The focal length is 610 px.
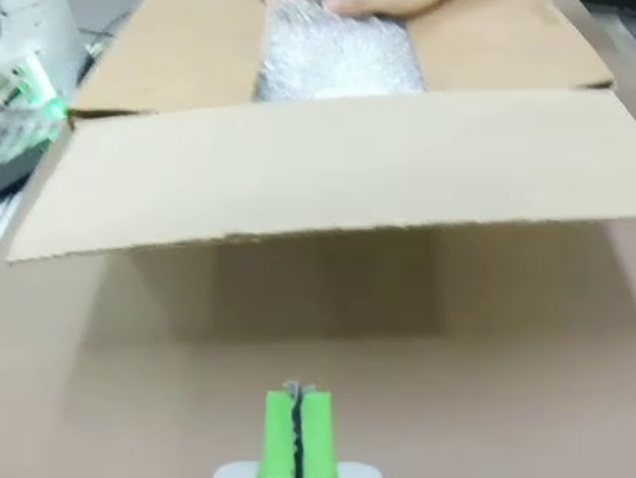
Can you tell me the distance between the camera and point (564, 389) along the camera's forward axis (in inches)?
12.49

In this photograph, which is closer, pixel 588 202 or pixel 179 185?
pixel 588 202

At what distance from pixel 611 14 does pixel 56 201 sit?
3063mm

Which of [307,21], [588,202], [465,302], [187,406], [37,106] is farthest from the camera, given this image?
[37,106]

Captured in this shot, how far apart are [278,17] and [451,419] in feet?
1.153

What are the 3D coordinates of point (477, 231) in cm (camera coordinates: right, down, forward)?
(11.1, -0.6, 40.8)

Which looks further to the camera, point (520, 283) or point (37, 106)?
point (37, 106)

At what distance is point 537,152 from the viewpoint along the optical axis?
0.291 metres

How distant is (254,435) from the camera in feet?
1.016

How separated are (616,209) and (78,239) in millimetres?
248

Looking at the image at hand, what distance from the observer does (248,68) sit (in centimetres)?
40.8

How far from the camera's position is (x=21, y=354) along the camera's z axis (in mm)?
355

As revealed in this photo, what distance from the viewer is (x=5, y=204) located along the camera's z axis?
0.709 meters

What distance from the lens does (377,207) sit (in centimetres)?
26.4

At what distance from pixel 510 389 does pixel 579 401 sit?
0.137 feet

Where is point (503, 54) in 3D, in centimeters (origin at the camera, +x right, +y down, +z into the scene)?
(13.3, -13.0, 40.0)

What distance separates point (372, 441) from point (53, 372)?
19.9 cm

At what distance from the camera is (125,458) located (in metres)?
0.301

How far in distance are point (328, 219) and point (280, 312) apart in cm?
12.4

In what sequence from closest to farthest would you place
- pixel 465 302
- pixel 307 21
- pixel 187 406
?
pixel 187 406 → pixel 465 302 → pixel 307 21

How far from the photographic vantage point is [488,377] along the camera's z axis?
0.327 metres

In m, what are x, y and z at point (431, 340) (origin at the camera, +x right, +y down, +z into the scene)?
(0.068, 0.059, 0.348)

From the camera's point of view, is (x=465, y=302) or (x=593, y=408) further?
(x=465, y=302)
